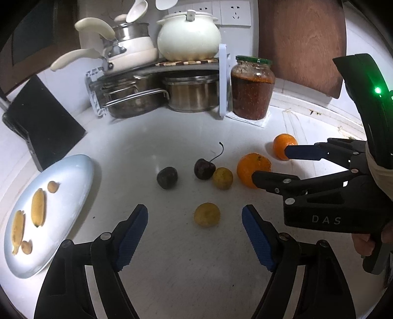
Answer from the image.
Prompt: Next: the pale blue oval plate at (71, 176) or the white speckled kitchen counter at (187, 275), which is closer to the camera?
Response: The white speckled kitchen counter is the nearer one.

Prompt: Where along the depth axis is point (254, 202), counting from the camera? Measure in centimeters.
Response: About 17.5 cm.

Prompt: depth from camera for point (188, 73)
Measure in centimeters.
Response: Close to 29.3 cm.

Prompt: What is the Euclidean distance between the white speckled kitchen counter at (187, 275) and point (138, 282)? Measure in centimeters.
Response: About 5.2 cm.

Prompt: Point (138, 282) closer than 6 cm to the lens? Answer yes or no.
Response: No.

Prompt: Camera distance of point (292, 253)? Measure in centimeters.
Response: It's 5.5 cm away.

